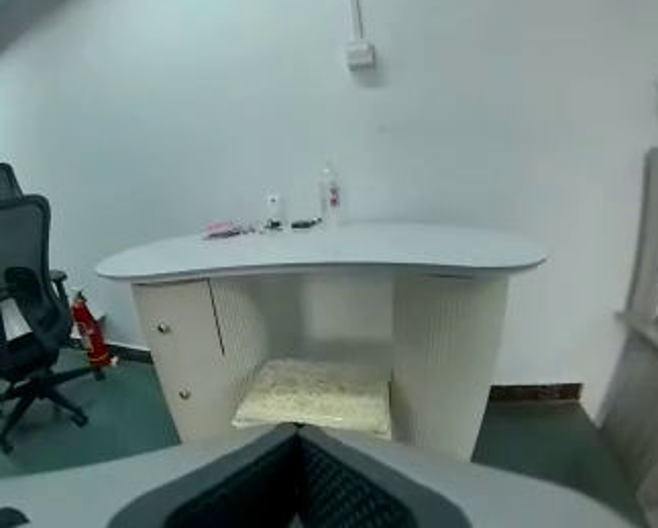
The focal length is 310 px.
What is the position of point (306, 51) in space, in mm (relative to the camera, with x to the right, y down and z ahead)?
(-64, -738, 958)

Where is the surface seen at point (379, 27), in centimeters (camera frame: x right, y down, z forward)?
(18.5, -78.9, 89.8)

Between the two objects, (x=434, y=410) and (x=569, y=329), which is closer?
(x=434, y=410)

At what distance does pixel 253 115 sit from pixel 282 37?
30.0 centimetres

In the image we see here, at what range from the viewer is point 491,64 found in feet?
2.822

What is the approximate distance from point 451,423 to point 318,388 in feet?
1.169

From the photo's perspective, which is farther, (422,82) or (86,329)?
(86,329)

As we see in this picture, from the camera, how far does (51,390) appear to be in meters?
1.029

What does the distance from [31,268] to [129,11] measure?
48.37 inches

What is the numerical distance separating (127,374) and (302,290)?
3.769 feet

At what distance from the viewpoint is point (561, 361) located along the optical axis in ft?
3.409

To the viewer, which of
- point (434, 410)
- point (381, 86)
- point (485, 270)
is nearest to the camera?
point (485, 270)

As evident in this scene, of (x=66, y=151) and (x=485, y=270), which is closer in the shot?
(x=485, y=270)

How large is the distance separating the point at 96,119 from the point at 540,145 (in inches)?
72.94

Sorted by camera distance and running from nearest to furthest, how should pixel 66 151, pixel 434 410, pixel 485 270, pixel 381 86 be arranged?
pixel 485 270 → pixel 434 410 → pixel 381 86 → pixel 66 151

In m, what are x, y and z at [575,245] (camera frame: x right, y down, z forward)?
(0.858, -0.071, 0.937)

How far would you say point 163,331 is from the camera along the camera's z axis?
703 millimetres

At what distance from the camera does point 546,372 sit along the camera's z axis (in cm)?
106.0

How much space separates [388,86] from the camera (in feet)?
3.097

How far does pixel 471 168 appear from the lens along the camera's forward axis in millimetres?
955

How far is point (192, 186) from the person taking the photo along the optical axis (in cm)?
115.8

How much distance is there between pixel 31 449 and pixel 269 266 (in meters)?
1.396

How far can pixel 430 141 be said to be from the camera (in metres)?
0.963
